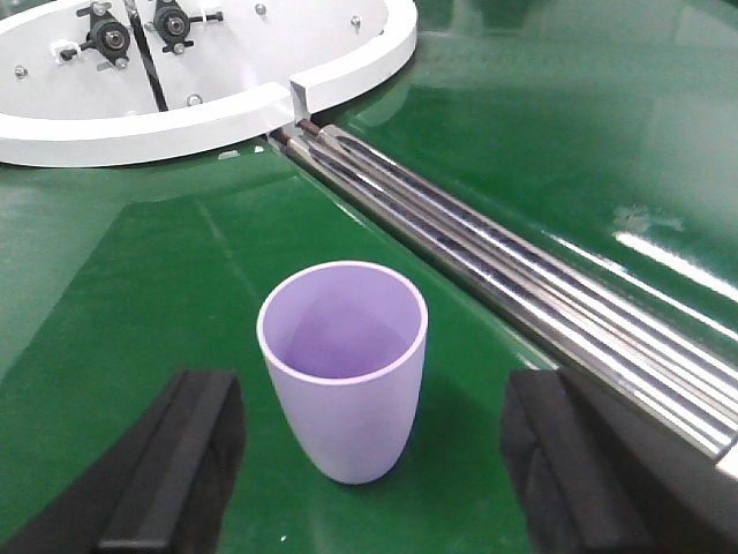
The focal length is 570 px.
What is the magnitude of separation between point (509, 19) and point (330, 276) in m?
0.706

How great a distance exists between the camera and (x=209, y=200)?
0.521 m

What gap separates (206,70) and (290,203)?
0.666 meters

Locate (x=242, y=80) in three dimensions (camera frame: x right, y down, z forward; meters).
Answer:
(-0.237, -0.338, 1.082)

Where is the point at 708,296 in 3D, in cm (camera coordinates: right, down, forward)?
(23.6, 2.6, 39.8)

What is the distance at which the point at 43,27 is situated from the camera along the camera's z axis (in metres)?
0.866

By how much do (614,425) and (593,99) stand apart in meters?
0.617

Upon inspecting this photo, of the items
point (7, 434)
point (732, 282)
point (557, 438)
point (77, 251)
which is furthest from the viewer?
point (77, 251)

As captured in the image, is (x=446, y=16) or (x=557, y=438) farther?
(x=446, y=16)

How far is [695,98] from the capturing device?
0.616 m

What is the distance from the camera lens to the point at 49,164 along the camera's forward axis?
0.570 m

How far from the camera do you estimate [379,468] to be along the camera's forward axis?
29.2cm

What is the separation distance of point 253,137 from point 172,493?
55.5 cm

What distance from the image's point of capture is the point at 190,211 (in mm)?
509

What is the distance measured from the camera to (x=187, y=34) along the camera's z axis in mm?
998

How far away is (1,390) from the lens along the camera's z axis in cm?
36.9

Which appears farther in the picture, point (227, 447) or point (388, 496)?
point (388, 496)

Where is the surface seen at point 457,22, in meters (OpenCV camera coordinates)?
(0.133, -0.352, 0.852)

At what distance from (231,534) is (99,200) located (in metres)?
0.357

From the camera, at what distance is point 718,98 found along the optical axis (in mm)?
613

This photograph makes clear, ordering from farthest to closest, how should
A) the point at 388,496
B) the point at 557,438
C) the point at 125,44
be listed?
the point at 125,44, the point at 388,496, the point at 557,438

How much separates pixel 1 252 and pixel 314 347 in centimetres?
32.9

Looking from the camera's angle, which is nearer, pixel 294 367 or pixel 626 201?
pixel 294 367
